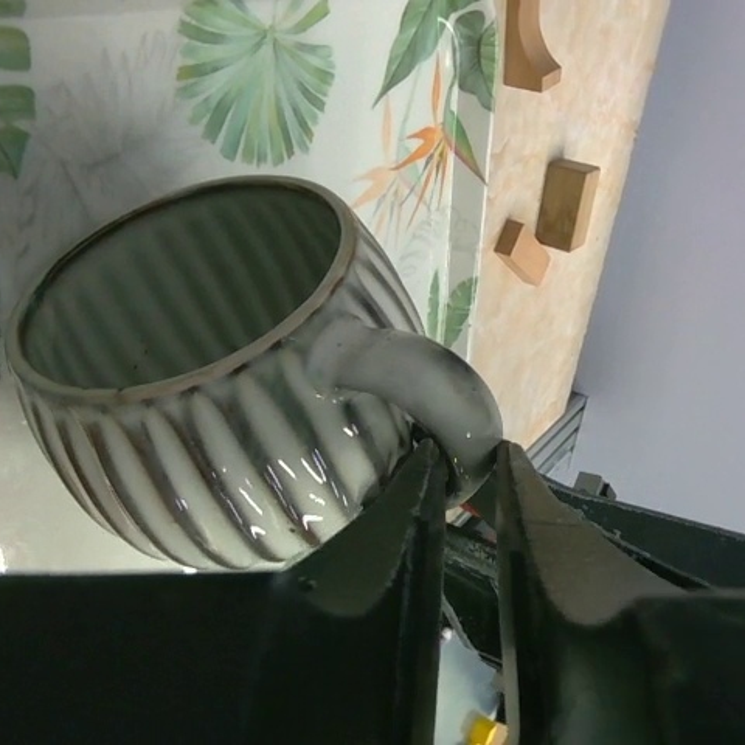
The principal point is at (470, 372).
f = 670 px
Prompt: Describe the striped mug's position with the gripper's fingertips as the reference point: three values x, y, z in cm, camera axes x right, y down, z forward.
Response: [-4.7, -2.1, -1.8]

